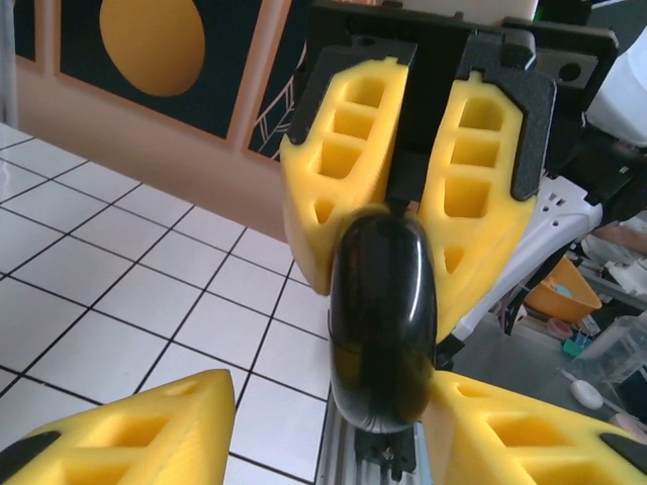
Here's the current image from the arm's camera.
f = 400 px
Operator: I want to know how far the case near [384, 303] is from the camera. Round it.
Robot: Approximately 7 centimetres.
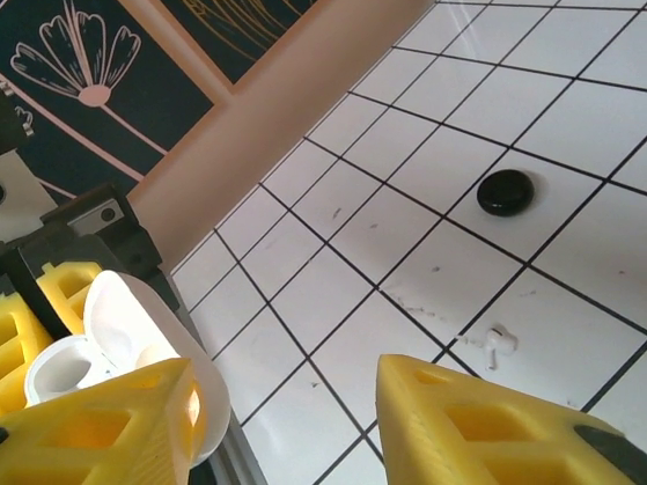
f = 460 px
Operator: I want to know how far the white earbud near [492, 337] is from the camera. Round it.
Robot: Approximately 37 centimetres.
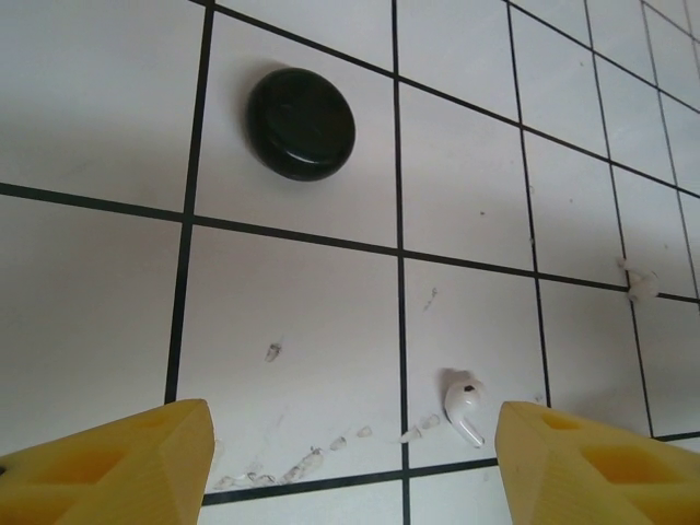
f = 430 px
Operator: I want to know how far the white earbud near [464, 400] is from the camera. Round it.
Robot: Approximately 20 centimetres.
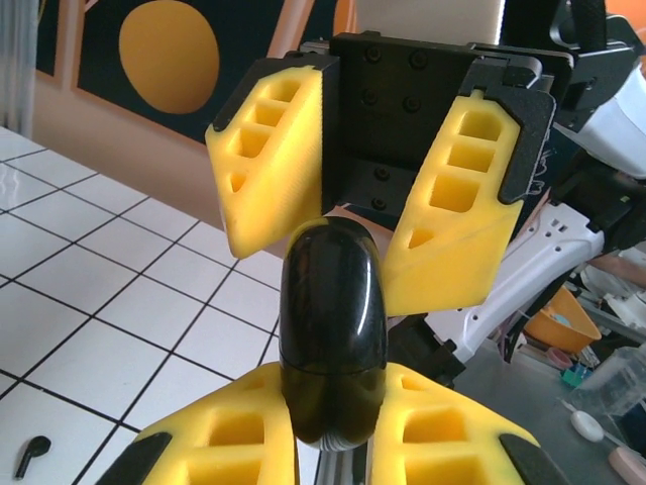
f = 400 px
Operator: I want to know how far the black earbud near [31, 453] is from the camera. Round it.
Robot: Approximately 32 centimetres.
